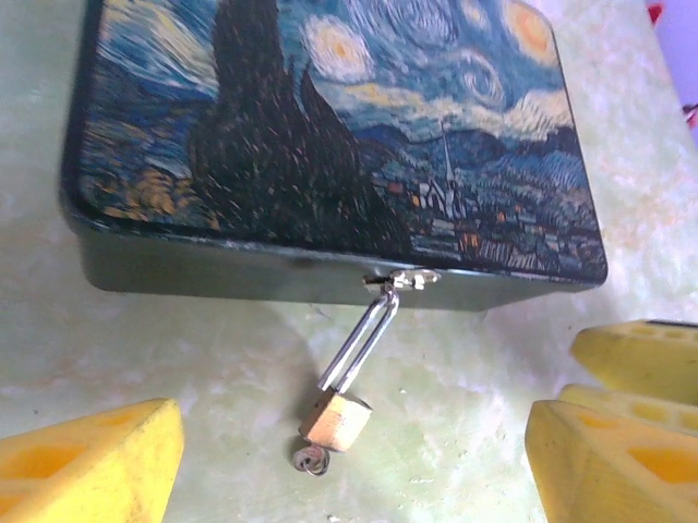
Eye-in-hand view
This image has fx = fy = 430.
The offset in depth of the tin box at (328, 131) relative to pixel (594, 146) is -264 mm.
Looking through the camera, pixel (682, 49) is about 620 mm away.
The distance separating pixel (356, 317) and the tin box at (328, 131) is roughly 116 mm.
